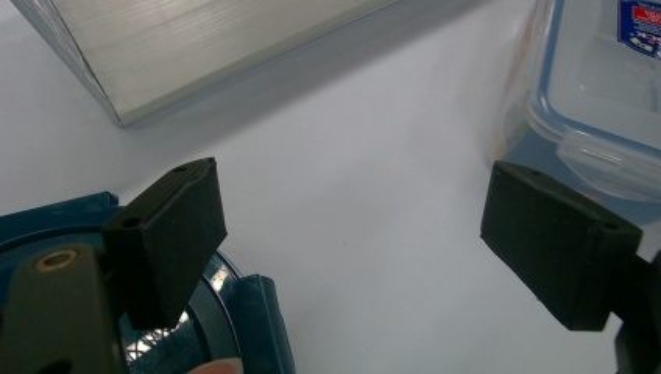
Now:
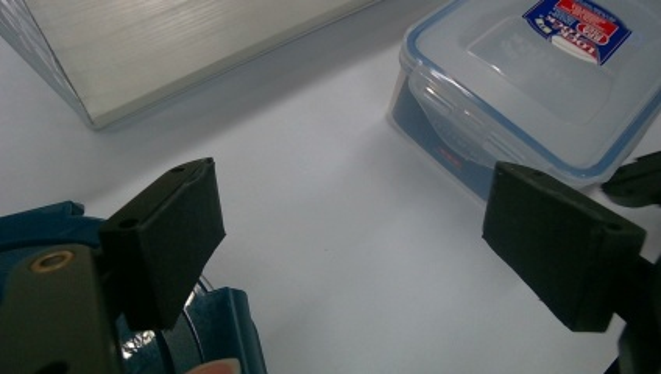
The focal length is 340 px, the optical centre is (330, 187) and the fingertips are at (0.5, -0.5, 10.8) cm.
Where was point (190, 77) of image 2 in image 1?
[212, 75]
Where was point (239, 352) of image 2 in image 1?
[269, 337]
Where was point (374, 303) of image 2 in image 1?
[390, 295]
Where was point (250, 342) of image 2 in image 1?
[278, 328]
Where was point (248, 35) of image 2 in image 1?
[267, 35]
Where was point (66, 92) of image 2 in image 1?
[95, 90]
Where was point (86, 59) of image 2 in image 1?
[112, 59]
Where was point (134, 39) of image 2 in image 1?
[158, 40]
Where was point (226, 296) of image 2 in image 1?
[257, 283]
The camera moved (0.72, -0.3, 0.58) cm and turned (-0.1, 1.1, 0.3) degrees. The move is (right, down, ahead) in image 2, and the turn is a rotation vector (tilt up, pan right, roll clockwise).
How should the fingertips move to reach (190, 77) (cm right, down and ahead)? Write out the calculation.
Match in image 1: (212, 75)
Lens distortion: small
Without the rotation = (212, 75) rotated by (0.1, -1.1, -0.3) degrees = (204, 74)
Shift in x = 204 - 190 = 14 px
Pixels from centre = 204 - 330 = -126 px
Depth = (focal length · move right - pixels from centre · move ahead) / shift = (340 · 0.72 - (-126) · 0.58) / 14 = (244.8 - (-73.08)) / 14 = 317.88 / 14 = 22.7 cm
Right of the camera = (x - centre x) · depth / focal length = (190 - 330) · 22.7 / 340 = -9.3 cm
Down from the camera = (y - centre y) · depth / focal length = (77 - 187) · 22.7 / 340 = -7.3 cm
From the fingertips = (right, down, depth) - fingertips = (-9.3, -7.3, 22.7) - (0.5, -0.5, 10.8) = (-9.8, -6.8, 11.9) cm
Between the fingers? no
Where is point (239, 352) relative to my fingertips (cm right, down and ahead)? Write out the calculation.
Match in image 1: (269, 337)
Lens distortion: small
Without the rotation = (269, 337) rotated by (0.1, -1.1, -0.3) degrees = (263, 337)
Shift in x = 263 - 239 = 24 px
Pixels from centre = 263 - 330 = -67 px
Depth = (focal length · move right - pixels from centre · move ahead) / shift = (340 · 0.72 - (-67) · 0.58) / 24 = (244.8 - (-38.86)) / 24 = 283.66 / 24 = 11.8 cm
Right of the camera = (x - centre x) · depth / focal length = (239 - 330) · 11.8 / 340 = -3.2 cm
Down from the camera = (y - centre y) · depth / focal length = (352 - 187) · 11.8 / 340 = 5.7 cm
From the fingertips = (right, down, depth) - fingertips = (-3.2, 5.7, 11.8) - (0.5, -0.5, 10.8) = (-3.7, 6.2, 1.0) cm
Between the fingers? no
